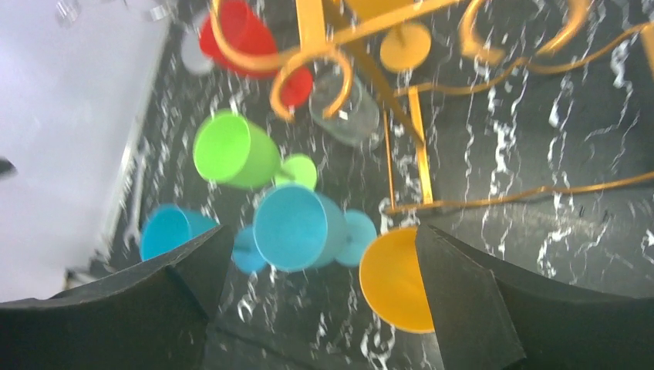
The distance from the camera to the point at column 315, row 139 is 52.5 cm.
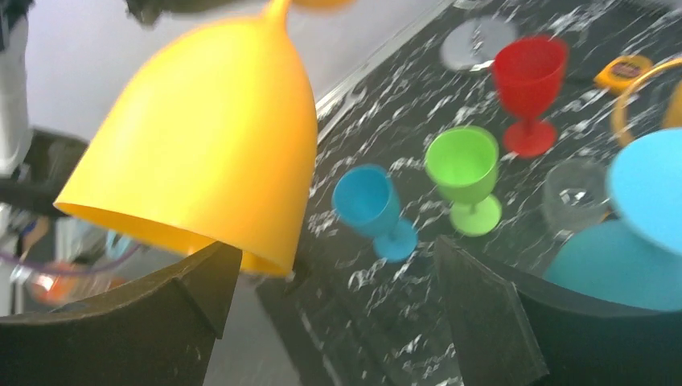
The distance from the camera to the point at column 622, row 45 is 57.6 cm.
